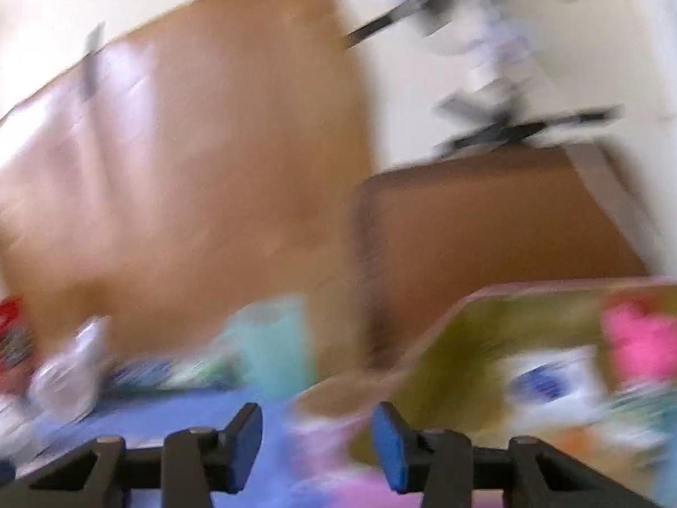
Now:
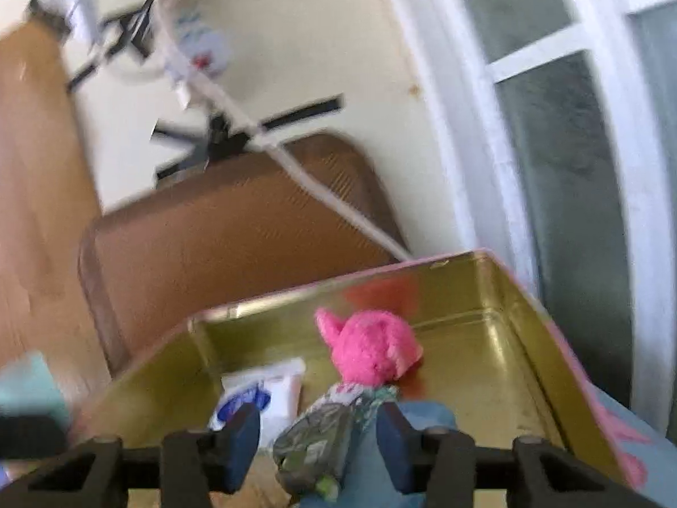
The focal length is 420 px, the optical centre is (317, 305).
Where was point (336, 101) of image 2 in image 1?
[604, 115]
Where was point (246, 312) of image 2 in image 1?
[528, 296]
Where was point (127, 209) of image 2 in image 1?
[407, 172]
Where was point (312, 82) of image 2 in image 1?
[588, 90]
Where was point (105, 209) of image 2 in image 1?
[383, 167]
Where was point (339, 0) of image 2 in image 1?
[608, 17]
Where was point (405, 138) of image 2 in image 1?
[659, 162]
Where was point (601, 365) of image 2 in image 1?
out of view
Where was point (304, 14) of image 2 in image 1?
[580, 23]
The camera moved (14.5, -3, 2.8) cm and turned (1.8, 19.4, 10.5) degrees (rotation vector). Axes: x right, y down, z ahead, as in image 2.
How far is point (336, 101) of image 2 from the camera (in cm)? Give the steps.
Match in image 1: (604, 115)
Lens distortion: too large to triangulate
Estimated depth: about 46.8 cm
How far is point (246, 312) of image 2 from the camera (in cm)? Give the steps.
Match in image 1: (528, 296)
Lens distortion: too large to triangulate
Estimated depth: about 42.5 cm
